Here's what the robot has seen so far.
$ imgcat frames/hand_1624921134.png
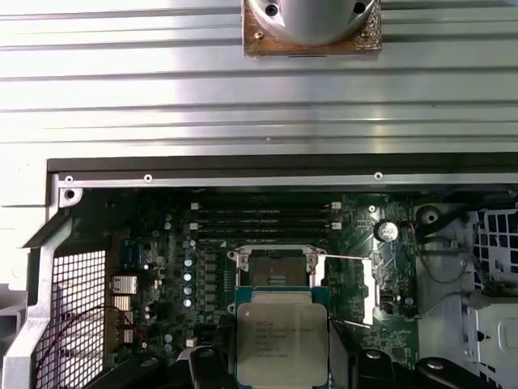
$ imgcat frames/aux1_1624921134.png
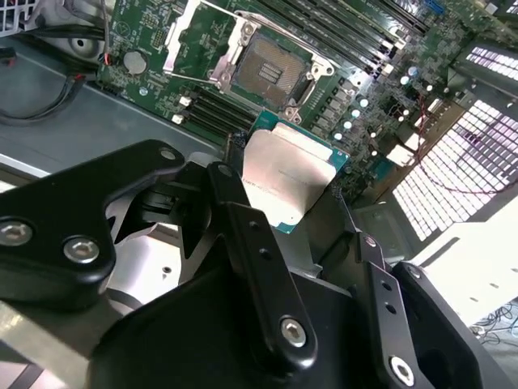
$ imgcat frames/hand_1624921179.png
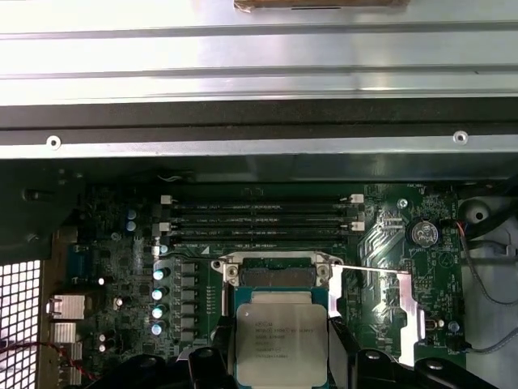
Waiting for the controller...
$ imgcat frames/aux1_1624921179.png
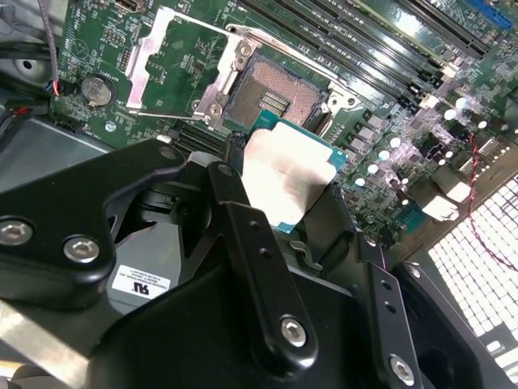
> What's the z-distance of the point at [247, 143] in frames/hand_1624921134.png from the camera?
0.371 m
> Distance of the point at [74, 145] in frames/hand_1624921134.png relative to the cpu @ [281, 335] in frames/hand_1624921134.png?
0.350 m
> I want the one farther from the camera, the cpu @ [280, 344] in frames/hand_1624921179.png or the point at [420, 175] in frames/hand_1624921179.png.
the point at [420, 175] in frames/hand_1624921179.png
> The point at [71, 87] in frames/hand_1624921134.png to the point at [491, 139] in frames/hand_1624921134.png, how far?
0.496 m
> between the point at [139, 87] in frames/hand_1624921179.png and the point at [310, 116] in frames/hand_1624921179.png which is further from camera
the point at [139, 87] in frames/hand_1624921179.png
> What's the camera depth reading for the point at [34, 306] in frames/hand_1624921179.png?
0.213 m
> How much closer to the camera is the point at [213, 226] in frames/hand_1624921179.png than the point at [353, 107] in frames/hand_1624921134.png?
0.115 m
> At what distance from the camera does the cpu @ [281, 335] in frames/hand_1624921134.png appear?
0.149 m
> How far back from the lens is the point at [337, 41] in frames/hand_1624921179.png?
0.288 m
